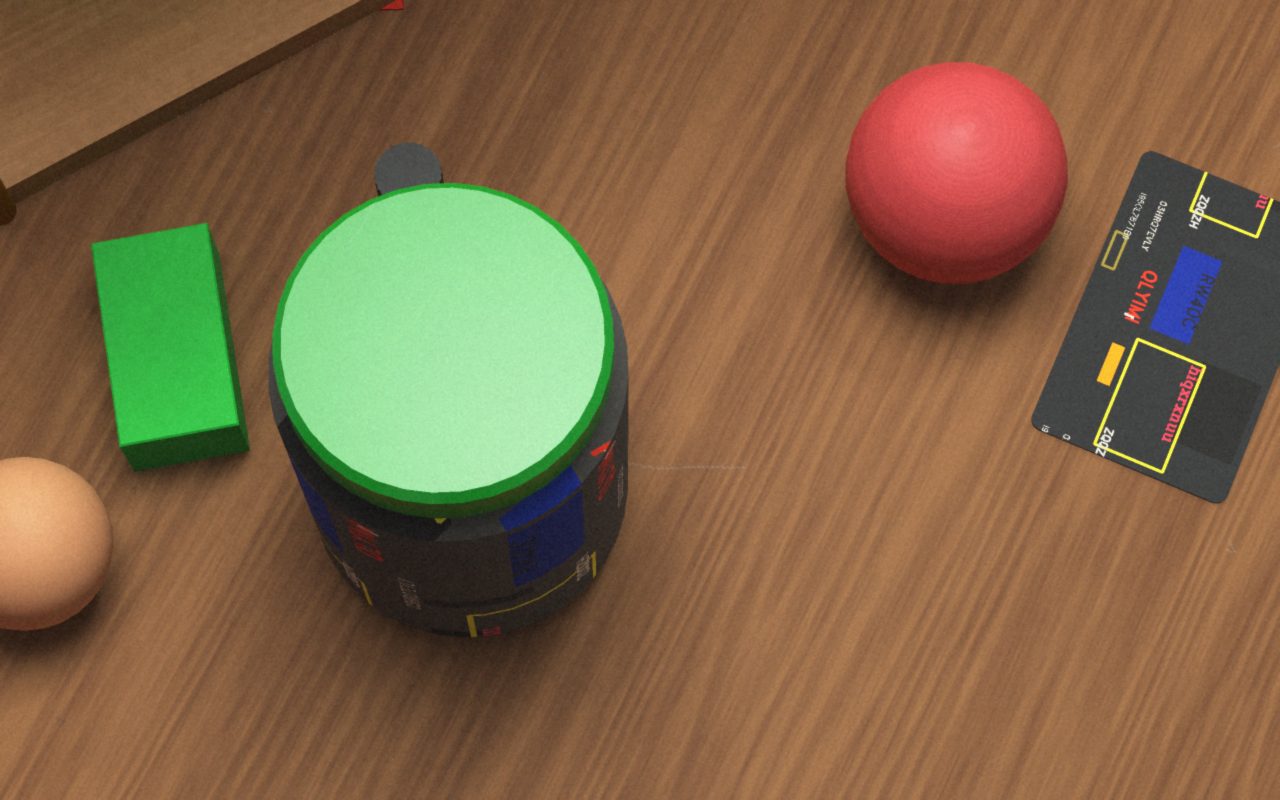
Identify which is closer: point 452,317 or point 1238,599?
point 452,317

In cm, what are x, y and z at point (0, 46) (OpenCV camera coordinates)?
(-17.1, -9.5, 71.3)

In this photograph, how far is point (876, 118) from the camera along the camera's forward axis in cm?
67.0

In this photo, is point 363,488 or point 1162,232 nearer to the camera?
point 363,488

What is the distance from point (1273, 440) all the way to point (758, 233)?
0.475 feet

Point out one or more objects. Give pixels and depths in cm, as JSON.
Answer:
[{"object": "card", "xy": [1173, 331], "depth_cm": 70.0}, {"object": "block", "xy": [169, 347], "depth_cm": 67.4}]

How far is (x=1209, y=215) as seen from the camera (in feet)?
2.330

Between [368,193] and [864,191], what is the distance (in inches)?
5.33

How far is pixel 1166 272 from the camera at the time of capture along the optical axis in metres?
0.705

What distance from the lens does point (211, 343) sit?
674 millimetres

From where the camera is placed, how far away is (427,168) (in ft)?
2.231

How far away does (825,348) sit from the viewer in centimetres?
69.8

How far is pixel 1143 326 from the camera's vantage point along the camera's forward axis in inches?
27.56

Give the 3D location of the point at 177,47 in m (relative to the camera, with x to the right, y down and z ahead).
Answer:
(-0.124, -0.094, 0.713)

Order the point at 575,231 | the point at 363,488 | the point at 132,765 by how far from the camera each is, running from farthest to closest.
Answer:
the point at 575,231 → the point at 132,765 → the point at 363,488

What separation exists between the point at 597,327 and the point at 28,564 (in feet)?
0.525

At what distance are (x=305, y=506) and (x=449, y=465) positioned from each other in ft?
0.415

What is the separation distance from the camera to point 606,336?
0.577 meters
